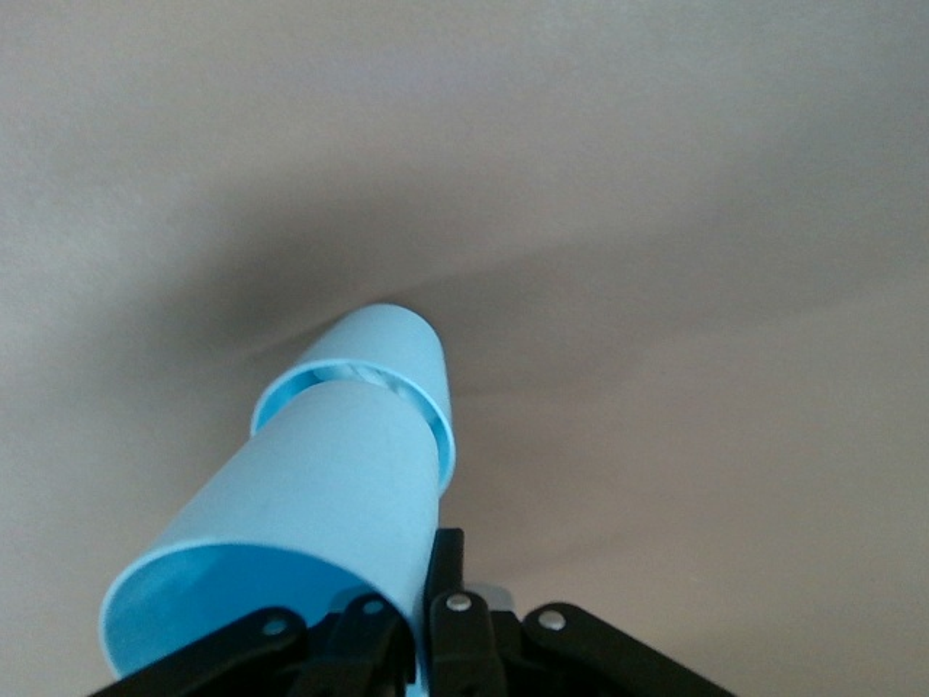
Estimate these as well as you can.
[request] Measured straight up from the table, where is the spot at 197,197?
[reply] Approx. 0.0 cm
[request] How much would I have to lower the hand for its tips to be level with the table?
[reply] Approx. 13.3 cm
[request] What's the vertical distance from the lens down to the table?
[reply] Approx. 25.4 cm
